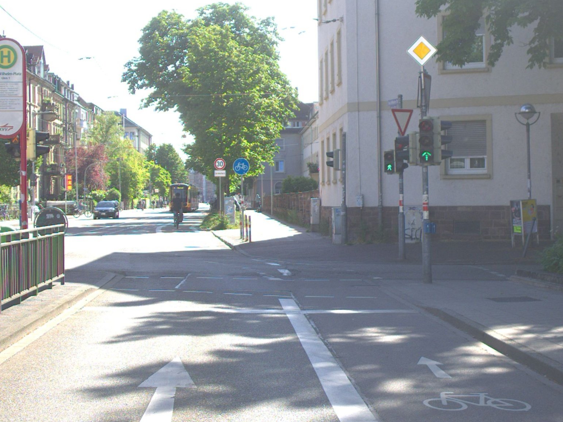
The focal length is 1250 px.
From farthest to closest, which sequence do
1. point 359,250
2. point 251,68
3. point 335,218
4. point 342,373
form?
point 251,68
point 335,218
point 359,250
point 342,373

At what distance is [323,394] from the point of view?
9827 mm

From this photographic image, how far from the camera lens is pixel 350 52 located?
3915 centimetres

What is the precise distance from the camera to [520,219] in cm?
3494

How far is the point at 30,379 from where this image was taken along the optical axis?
10.6m

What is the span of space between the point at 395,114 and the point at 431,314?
19.5 meters

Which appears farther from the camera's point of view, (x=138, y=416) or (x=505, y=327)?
(x=505, y=327)

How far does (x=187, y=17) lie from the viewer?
7710 centimetres

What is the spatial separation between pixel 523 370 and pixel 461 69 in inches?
984

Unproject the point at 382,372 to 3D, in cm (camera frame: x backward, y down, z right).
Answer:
(-1119, 144, 90)

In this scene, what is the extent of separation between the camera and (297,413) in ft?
29.5

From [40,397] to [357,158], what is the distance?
27573mm

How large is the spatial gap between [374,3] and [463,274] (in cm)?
1309

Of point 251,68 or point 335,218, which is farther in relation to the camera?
point 251,68

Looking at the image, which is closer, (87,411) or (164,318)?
(87,411)

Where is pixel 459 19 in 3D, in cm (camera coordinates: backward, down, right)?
(-2978, -455, 425)

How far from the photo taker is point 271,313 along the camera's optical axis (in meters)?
17.2

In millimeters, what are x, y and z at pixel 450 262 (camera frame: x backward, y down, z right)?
(-30535, 1259, 4130)

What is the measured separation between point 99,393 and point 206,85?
56.8 m

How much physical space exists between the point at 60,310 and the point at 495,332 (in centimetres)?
565

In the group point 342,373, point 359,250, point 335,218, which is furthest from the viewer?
point 335,218

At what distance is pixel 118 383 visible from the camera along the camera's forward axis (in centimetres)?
1044

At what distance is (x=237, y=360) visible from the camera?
12.1 metres
